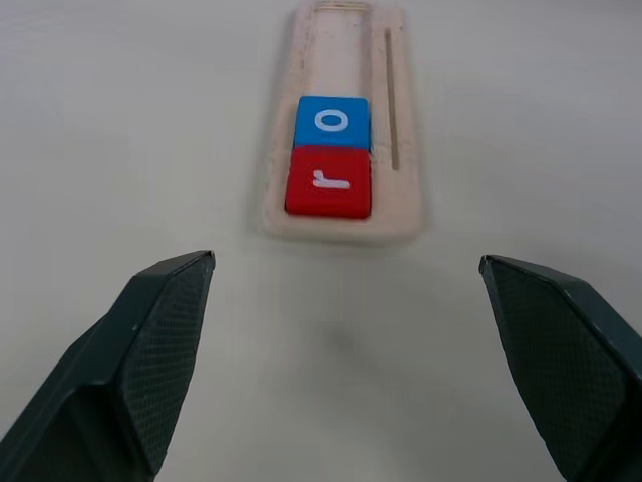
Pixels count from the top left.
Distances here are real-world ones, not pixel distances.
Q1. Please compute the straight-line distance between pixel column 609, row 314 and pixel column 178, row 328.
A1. around 7.7 cm

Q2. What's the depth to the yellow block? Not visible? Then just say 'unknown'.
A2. unknown

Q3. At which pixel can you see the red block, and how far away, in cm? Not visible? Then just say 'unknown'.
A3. column 328, row 184, 16.4 cm

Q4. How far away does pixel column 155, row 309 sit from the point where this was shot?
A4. around 6.6 cm

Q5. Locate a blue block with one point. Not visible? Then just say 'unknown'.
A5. column 334, row 123

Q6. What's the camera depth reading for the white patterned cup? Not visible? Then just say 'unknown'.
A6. unknown

